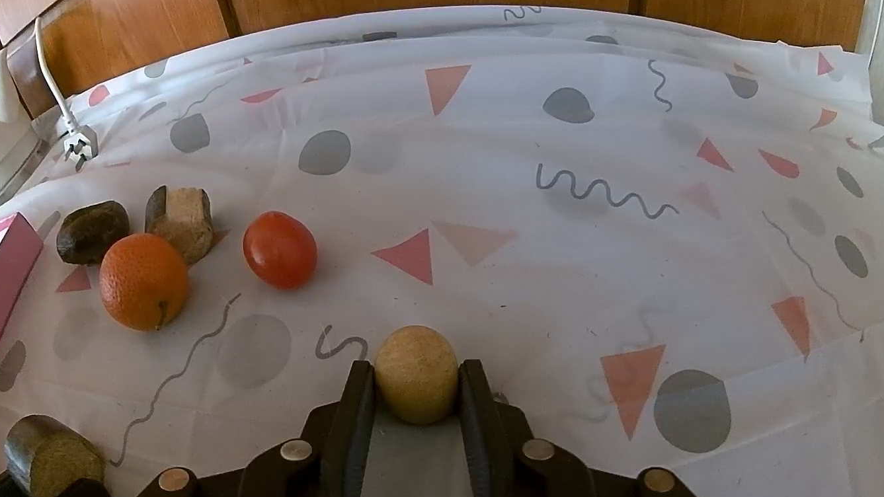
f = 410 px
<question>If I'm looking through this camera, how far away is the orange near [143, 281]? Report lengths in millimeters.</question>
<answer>127 millimeters</answer>
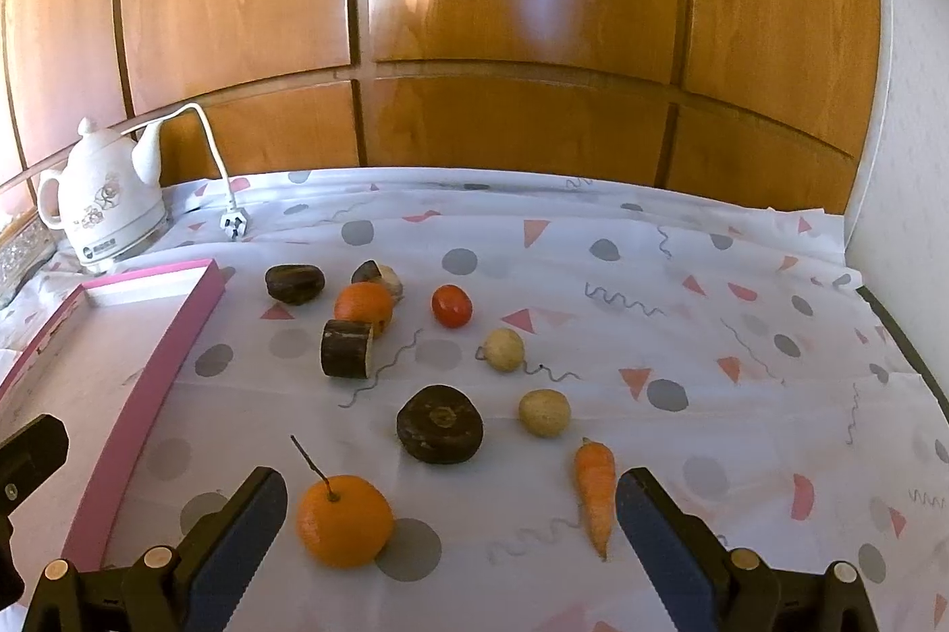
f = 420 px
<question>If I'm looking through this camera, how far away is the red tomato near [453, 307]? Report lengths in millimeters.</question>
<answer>281 millimeters</answer>
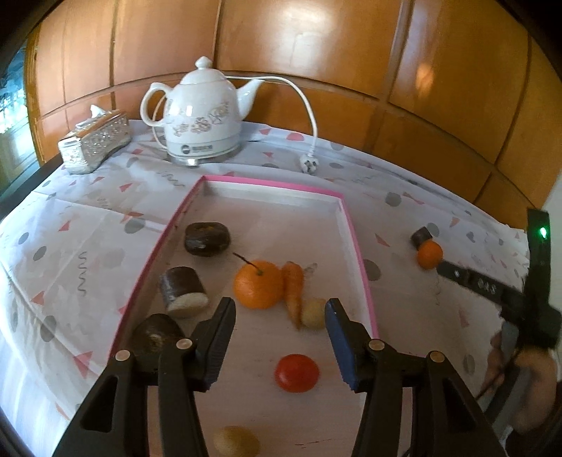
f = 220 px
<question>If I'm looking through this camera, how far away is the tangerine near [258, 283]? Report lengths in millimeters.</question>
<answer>158 millimeters</answer>
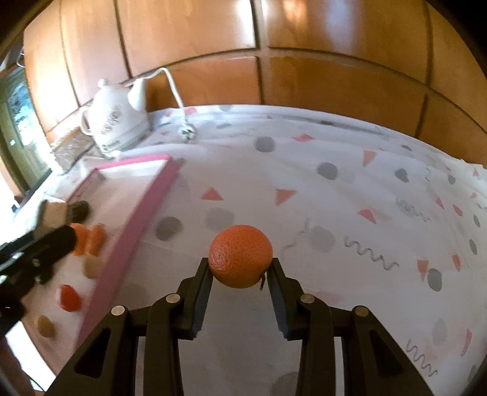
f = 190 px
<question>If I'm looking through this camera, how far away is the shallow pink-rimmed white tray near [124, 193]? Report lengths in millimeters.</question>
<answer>239 millimeters</answer>
